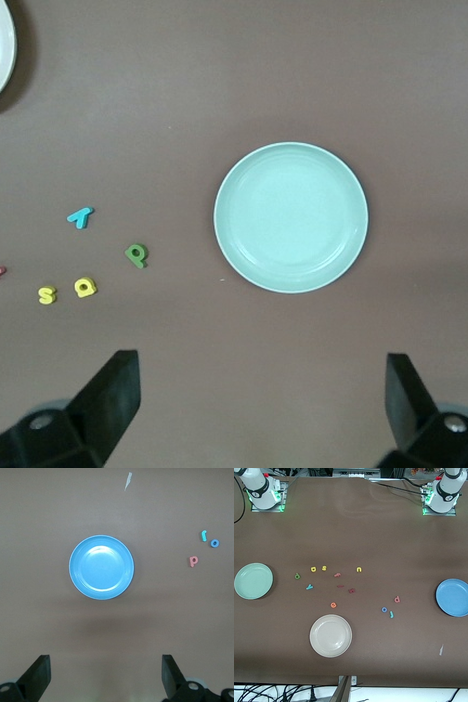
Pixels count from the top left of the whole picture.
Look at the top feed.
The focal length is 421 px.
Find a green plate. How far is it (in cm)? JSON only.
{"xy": [292, 217], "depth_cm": 56.0}
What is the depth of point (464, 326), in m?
0.585
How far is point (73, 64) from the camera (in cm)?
53.5
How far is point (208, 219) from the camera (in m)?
0.568
